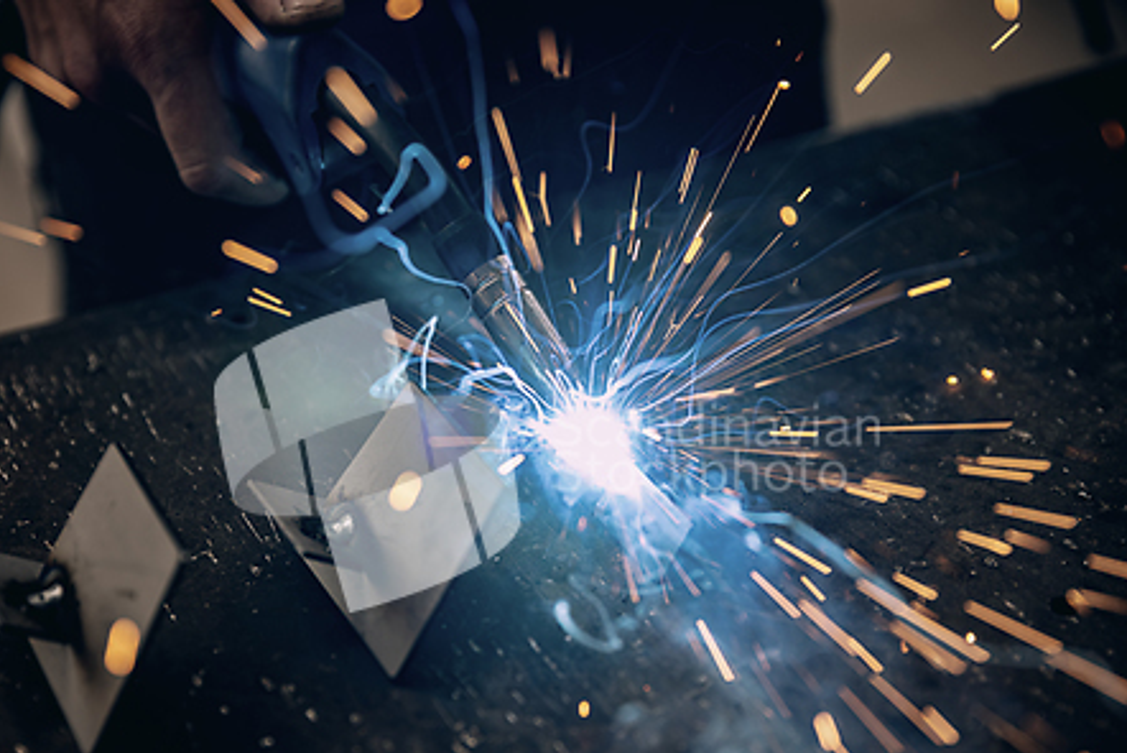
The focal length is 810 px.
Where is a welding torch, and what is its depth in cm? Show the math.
Pixel: (419, 179)
Opposite edges: (240, 39), (569, 373)
Apparent size = √((569 − 240)² + (373 − 39)²) = 469 px
True size ≈ 22.0 cm
Distance = focal length × true size ÷ apparent size = 810 × 22.0 ÷ 469 = 38.0 cm
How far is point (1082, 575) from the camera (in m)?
0.335
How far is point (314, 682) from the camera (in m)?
0.314
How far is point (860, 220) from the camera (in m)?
0.476
